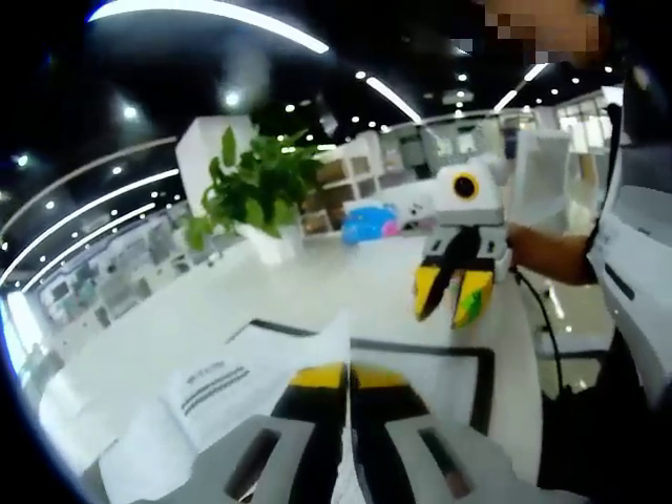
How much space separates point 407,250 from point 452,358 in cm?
26.7

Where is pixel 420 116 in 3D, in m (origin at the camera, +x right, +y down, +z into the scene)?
(1.666, -3.117, 3.996)

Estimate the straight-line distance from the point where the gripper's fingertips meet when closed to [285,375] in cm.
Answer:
11.8

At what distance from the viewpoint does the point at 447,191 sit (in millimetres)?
200

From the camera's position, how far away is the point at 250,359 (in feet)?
0.767

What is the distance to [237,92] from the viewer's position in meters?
2.420

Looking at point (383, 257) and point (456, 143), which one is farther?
point (456, 143)

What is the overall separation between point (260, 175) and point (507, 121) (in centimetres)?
540.6

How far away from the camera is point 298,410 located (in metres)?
0.065

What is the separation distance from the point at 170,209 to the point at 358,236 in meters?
4.858

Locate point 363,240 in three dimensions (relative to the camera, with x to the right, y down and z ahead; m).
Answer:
(0.045, -0.040, 0.520)

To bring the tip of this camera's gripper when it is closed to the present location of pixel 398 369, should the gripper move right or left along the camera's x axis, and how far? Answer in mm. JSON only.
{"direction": "right", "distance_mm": 50}

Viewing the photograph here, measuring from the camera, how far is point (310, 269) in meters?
0.465

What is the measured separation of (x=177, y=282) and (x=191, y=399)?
77.3 centimetres

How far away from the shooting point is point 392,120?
4285 mm

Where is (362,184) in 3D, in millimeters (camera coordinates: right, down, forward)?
(52, -210, 613)

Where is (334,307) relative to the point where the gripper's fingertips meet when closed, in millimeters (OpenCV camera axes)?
(-11, 17, 177)

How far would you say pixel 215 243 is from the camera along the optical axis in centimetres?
233.9

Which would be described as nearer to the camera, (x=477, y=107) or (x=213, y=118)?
(x=213, y=118)

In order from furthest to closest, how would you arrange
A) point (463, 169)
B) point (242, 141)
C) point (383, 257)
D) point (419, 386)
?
1. point (242, 141)
2. point (383, 257)
3. point (463, 169)
4. point (419, 386)

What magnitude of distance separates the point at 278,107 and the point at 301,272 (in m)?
4.090

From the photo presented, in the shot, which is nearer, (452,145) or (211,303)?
(211,303)

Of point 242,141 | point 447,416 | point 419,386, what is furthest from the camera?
point 242,141

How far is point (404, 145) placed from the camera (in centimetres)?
445.4

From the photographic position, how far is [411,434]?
1.90 inches

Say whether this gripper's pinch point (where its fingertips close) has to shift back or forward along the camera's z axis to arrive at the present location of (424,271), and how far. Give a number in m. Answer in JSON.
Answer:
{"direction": "forward", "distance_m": 0.073}

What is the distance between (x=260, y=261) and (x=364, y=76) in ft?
12.618
